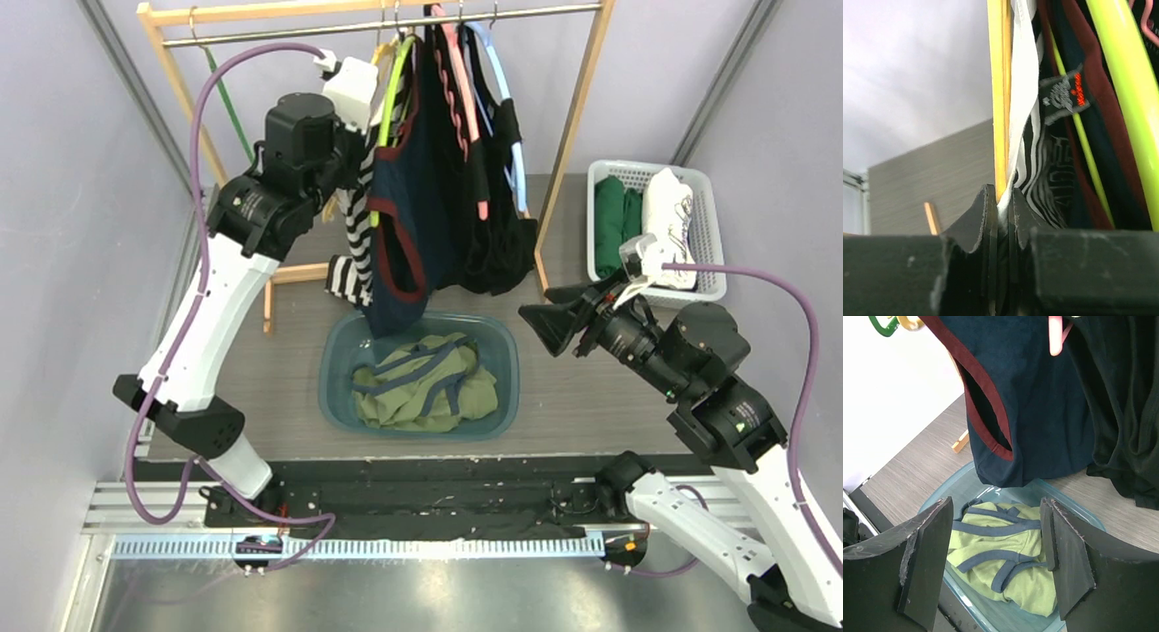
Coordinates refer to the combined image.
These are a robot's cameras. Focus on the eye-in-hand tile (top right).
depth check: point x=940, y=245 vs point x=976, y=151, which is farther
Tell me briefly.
Point x=976, y=151 sits farther back.
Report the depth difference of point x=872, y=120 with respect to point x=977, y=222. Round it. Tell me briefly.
Just about 0.51 m.
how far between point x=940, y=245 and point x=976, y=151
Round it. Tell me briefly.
It comes to 0.65 m.
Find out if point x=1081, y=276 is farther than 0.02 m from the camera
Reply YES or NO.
YES
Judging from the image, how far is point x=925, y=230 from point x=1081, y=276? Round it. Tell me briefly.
I get 0.65 m.
